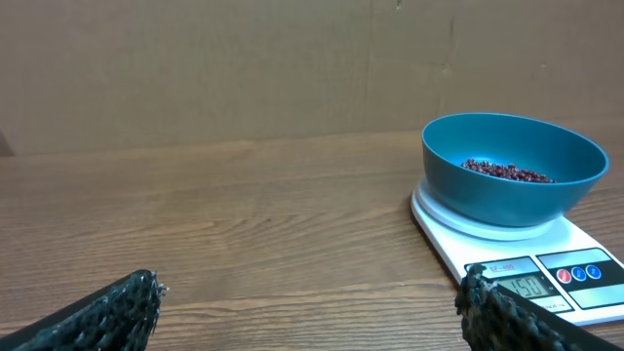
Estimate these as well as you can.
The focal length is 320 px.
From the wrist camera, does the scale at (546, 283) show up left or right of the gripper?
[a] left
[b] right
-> b
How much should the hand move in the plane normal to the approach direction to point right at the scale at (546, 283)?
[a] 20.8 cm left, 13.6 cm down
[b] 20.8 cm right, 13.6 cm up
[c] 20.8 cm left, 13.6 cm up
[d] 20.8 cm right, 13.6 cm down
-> d
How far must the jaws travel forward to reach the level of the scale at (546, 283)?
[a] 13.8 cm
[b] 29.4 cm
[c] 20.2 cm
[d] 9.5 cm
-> a
